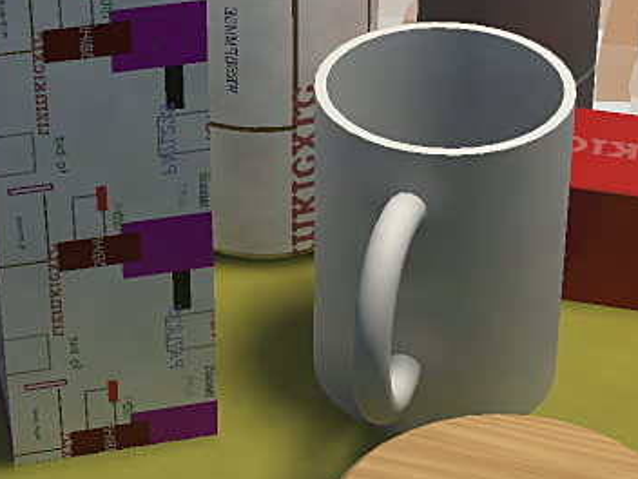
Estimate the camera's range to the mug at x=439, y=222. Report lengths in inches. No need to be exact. 23 inches
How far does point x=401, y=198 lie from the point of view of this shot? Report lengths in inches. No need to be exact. 23 inches
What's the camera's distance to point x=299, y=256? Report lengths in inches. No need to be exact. 27 inches
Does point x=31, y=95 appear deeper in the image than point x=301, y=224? No
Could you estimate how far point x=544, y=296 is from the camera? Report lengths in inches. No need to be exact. 24 inches
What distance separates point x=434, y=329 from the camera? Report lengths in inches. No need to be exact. 24 inches
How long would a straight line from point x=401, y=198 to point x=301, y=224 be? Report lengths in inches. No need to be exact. 4 inches
